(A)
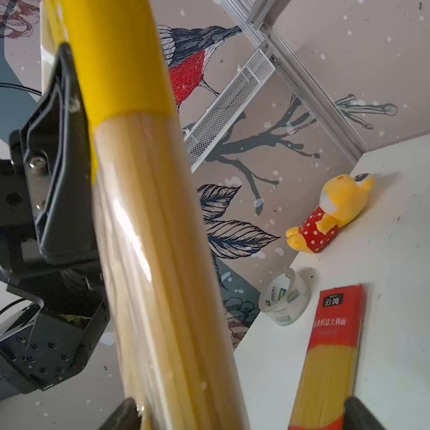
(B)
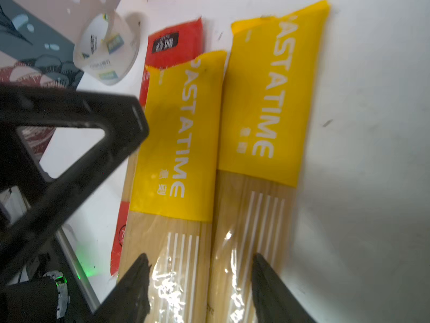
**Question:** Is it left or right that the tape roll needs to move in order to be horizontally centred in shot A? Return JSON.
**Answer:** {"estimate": "left"}

